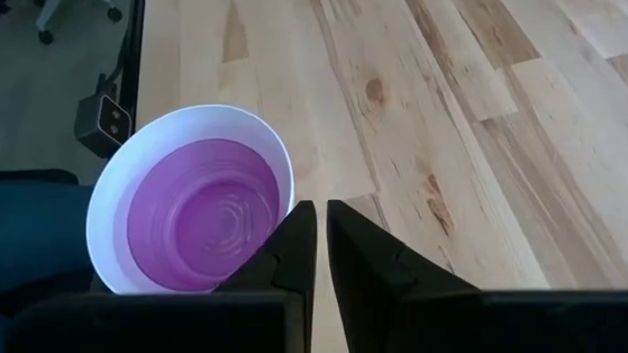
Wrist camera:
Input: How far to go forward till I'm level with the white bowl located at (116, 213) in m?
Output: 0.153
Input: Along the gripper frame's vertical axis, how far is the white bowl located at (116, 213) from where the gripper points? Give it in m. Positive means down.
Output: 0.087
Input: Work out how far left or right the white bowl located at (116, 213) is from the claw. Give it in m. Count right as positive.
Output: -0.145
